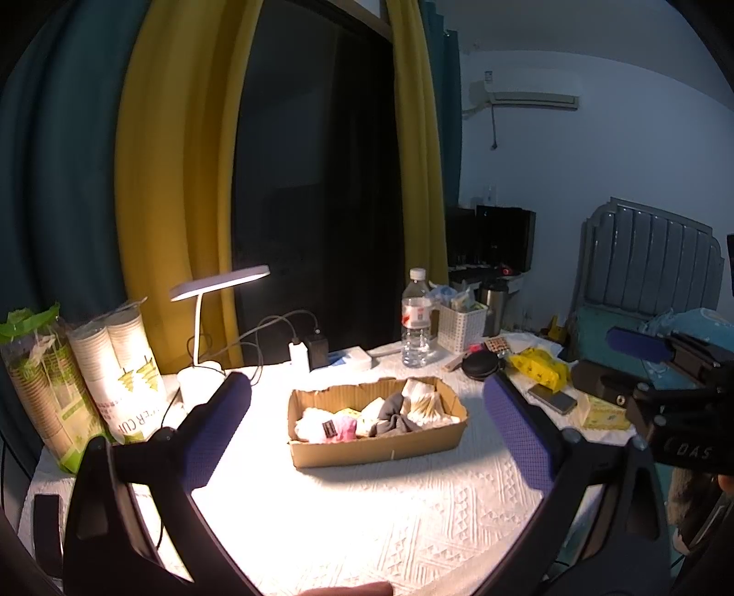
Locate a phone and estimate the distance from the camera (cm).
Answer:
[553, 398], 45.3 cm

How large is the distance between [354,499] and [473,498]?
0.161 metres

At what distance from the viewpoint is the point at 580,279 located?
5.664ft

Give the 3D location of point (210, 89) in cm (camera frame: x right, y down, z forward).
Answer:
(-38.4, -51.6, 48.0)

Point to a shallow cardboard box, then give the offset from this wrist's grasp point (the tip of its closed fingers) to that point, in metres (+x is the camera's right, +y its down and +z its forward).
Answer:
(376, 446), offset (0.016, 0.169, 0.213)

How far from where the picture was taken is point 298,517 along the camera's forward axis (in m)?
0.267

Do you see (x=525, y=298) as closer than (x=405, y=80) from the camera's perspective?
No

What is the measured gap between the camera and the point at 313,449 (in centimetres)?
33.0

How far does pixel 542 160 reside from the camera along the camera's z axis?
170.5 cm

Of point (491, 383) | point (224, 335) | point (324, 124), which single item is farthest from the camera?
point (324, 124)

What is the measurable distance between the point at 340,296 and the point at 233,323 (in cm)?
52.4

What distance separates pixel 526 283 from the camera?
2.030m

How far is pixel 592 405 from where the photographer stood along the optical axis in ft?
1.155

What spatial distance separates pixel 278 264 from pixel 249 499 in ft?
2.524

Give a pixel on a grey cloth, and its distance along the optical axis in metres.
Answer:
(393,414), 0.418 metres

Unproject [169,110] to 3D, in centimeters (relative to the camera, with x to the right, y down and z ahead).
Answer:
(-40.2, -38.4, 37.8)

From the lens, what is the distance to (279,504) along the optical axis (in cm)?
28.3

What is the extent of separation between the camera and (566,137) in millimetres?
1510

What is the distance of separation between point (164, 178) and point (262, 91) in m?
0.551

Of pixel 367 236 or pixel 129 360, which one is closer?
pixel 129 360
